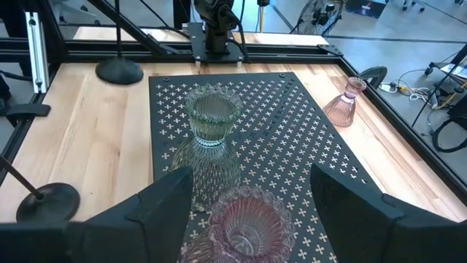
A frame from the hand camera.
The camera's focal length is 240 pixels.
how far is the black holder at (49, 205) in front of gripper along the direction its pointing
roughly 15.2 cm
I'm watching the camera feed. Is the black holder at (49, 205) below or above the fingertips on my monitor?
below
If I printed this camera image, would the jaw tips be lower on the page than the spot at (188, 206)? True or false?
false
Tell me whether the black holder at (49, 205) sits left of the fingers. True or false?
true
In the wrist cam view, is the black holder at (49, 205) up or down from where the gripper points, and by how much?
13.7 cm down
